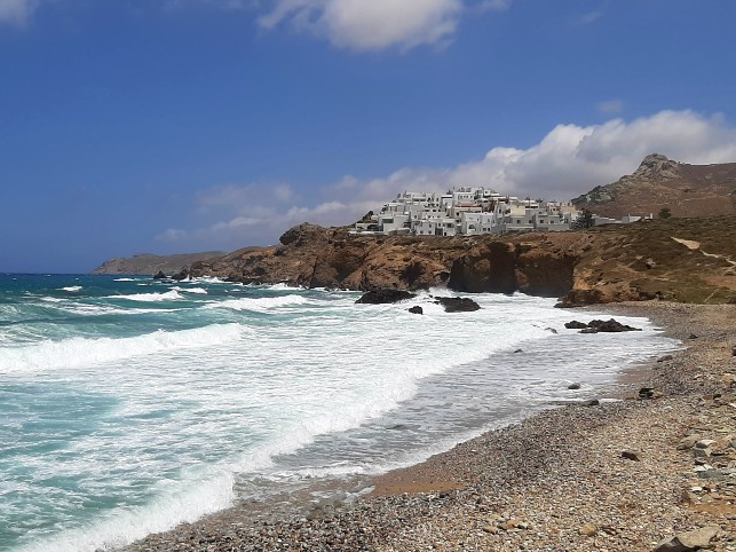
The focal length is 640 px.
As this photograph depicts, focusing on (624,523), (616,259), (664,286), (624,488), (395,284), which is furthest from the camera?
(395,284)

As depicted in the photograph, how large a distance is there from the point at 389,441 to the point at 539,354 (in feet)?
41.9

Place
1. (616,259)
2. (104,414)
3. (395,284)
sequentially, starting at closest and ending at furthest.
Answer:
(104,414), (616,259), (395,284)

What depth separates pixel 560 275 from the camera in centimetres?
5611

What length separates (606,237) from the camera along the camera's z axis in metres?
56.4

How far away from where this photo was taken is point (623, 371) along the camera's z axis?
60.9 feet

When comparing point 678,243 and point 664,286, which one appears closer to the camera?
point 664,286

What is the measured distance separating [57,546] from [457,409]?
914 centimetres

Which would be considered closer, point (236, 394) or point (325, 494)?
point (325, 494)

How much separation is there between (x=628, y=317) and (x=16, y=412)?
98.9ft

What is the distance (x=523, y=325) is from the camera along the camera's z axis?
104 feet

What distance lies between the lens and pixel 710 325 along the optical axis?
93.5 feet

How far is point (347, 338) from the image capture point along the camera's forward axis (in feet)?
90.7

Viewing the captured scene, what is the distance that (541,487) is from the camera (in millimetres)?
8303

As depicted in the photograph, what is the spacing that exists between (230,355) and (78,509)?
14.5 m

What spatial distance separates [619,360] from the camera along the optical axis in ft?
68.3

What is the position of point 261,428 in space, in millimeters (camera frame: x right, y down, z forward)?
(-2049, 2936, 12130)

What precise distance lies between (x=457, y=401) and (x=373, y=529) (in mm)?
8080

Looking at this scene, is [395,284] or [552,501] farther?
[395,284]

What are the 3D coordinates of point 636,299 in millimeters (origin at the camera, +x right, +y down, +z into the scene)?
(17234, 1510, 41919)

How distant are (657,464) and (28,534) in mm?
8012

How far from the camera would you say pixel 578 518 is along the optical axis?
6.96 meters

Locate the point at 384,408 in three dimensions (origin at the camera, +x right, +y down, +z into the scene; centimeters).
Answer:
(35, 297, 1433)
